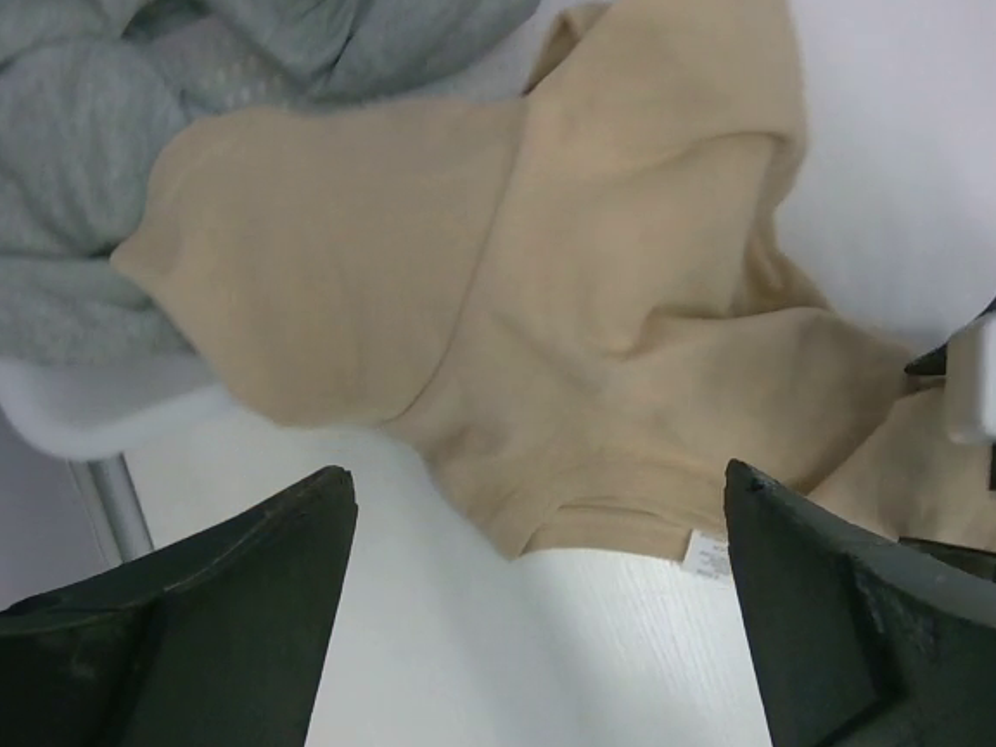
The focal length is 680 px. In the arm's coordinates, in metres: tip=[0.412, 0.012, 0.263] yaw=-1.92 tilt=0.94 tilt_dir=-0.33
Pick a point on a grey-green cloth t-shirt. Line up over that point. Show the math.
Grey-green cloth t-shirt: at (177, 83)
Going straight down, the gripper lands at: (550, 458)
Error right in the picture ≈ -0.188 m
Error up in the picture ≈ 0.192 m
Picture right, in the arm's axes = (cos(yaw), sin(yaw)) = (cos(-1.92), sin(-1.92)) = (-0.342, -0.940)
Picture up, in the arm's axes = (-sin(yaw), cos(yaw)) = (0.940, -0.342)
Move = error right × picture right + error up × picture up = -0.188 × (-0.342, -0.940) + 0.192 × (0.940, -0.342) = (0.245, 0.111) m
New position = tip + move = (0.412, 0.012) + (0.245, 0.111) = (0.657, 0.123) m
Distance to move = √(0.245² + 0.111²) = 0.269 m
Lined up already (within 0.02 m)? 0.269 ≥ 0.02, so no
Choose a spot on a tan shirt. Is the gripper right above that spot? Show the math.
Tan shirt: at (540, 291)
Going straight down, the gripper lands at: (550, 458)
Error right in the picture ≈ -0.002 m
Error up in the picture ≈ 0.070 m
Picture right, in the arm's axes = (cos(yaw), sin(yaw)) = (cos(-1.92), sin(-1.92)) = (-0.342, -0.940)
Picture up, in the arm's axes = (-sin(yaw), cos(yaw)) = (0.940, -0.342)
Move = error right × picture right + error up × picture up = -0.002 × (-0.342, -0.940) + 0.070 × (0.940, -0.342) = (0.066, -0.022) m
New position = tip + move = (0.412, 0.012) + (0.066, -0.022) = (0.478, -0.010) m
Distance to move = √(0.066² + (-0.022)²) = 0.070 m
Lined up (within 0.02 m)? 0.070 ≥ 0.02, so no
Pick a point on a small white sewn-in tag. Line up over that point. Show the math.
Small white sewn-in tag: at (709, 554)
Going straight down, the gripper lands at: (550, 458)
Error right in the picture ≈ 0.091 m
Error up in the picture ≈ -0.055 m
Picture right, in the arm's axes = (cos(yaw), sin(yaw)) = (cos(-1.92), sin(-1.92)) = (-0.342, -0.940)
Picture up, in the arm's axes = (-sin(yaw), cos(yaw)) = (0.940, -0.342)
Move = error right × picture right + error up × picture up = 0.091 × (-0.342, -0.940) + (-0.055) × (0.940, -0.342) = (-0.083, -0.067) m
New position = tip + move = (0.412, 0.012) + (-0.083, -0.067) = (0.329, -0.055) m
Distance to move = √((-0.083)² + (-0.067)²) = 0.107 m
Lined up already (within 0.02 m)? 0.107 ≥ 0.02, so no
